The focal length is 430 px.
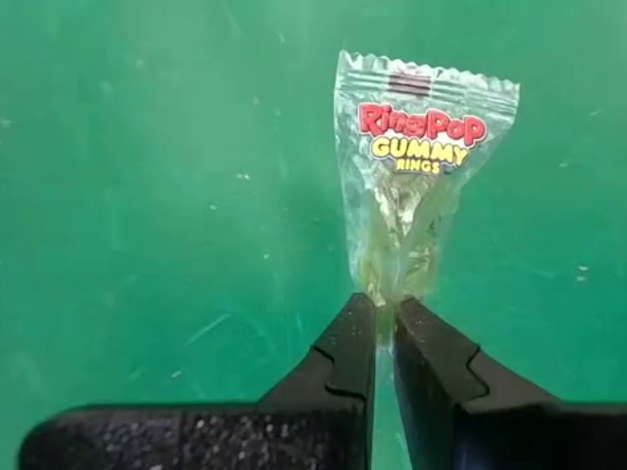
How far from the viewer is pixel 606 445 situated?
0.113 feet

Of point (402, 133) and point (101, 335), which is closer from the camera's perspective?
point (402, 133)

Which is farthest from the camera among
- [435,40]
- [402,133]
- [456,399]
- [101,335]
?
[435,40]

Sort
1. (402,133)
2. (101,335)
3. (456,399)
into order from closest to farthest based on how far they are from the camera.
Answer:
(456,399) → (402,133) → (101,335)

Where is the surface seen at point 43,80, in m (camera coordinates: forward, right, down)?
(0.156, -0.094, -0.054)

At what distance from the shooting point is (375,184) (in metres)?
0.09

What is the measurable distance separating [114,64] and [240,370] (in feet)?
0.39

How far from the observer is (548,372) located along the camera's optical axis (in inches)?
6.57

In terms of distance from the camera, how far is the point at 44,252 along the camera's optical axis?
14.9cm

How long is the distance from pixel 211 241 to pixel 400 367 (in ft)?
0.30

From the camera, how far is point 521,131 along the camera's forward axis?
177 millimetres

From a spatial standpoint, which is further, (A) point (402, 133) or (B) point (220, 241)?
(B) point (220, 241)

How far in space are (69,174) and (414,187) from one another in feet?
0.40

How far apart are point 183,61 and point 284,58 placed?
0.122 feet

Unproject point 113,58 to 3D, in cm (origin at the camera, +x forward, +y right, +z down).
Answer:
(15.9, -7.1, -6.3)

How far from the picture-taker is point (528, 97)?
179 millimetres

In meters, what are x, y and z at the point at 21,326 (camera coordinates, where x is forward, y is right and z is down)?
(0.146, -0.095, 0.030)

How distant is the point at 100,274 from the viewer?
151 millimetres

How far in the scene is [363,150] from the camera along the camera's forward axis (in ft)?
0.30

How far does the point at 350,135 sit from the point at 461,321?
0.339 feet

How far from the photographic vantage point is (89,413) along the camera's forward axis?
3.7 centimetres

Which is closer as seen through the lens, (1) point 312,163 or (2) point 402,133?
(2) point 402,133

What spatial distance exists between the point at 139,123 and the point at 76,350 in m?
0.08
